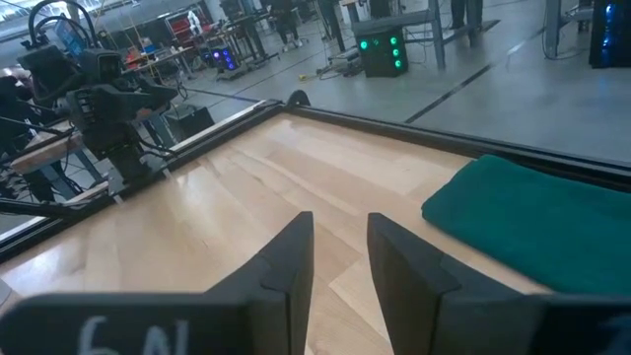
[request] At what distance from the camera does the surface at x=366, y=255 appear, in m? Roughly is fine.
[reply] 0.32
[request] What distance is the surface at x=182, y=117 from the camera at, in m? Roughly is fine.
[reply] 2.51
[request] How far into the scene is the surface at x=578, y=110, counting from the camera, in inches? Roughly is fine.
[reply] 79
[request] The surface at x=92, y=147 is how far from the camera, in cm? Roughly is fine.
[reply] 61
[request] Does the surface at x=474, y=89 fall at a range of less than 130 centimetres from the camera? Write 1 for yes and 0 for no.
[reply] 0
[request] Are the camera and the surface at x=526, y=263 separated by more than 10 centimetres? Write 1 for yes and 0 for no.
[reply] 1
